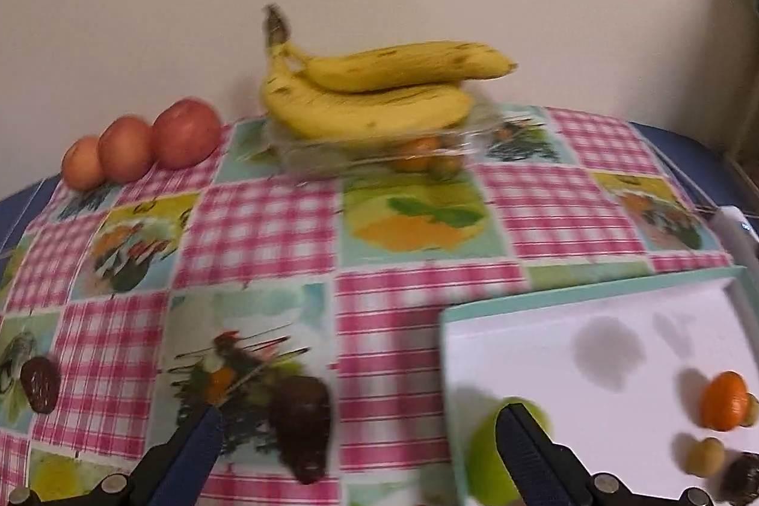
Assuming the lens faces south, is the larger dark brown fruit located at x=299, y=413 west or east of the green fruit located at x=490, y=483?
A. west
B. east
B
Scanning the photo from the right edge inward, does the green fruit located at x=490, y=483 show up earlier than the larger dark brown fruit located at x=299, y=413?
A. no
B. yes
B
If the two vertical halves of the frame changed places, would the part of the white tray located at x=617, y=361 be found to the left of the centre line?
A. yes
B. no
A
